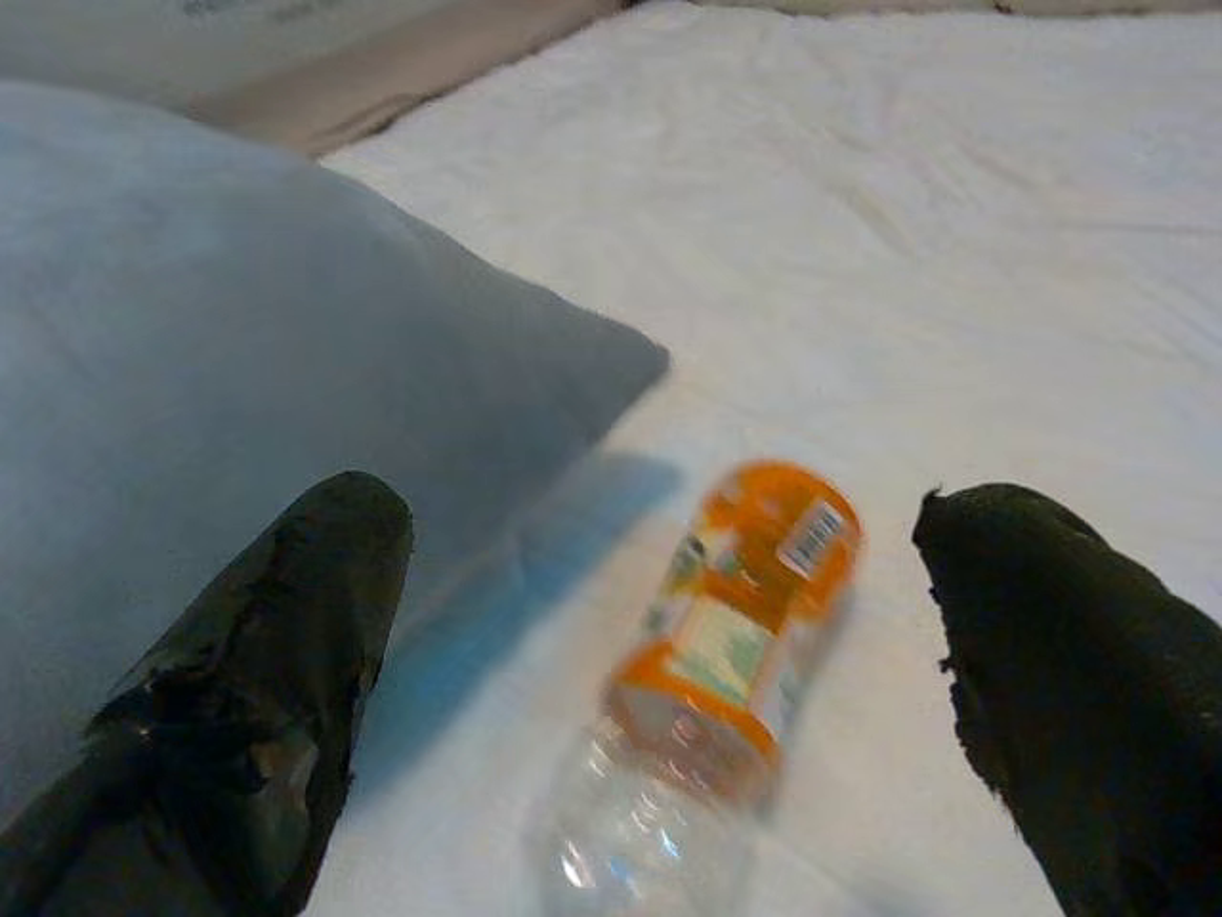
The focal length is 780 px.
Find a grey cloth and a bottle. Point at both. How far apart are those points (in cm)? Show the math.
Grey cloth: at (231, 329), depth ≈ 19.0 cm
Bottle: at (642, 830), depth ≈ 21.9 cm
Offset across the image ≈ 17.1 cm
Depth offset = 21.9 − 19.0 = 2.9 cm
Straight-line distance = √(offset across the image² + depth offset²) = √(17.1² + 2.9²) = 17.3 cm
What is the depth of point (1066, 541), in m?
0.079
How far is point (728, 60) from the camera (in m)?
0.743
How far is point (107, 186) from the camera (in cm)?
21.5
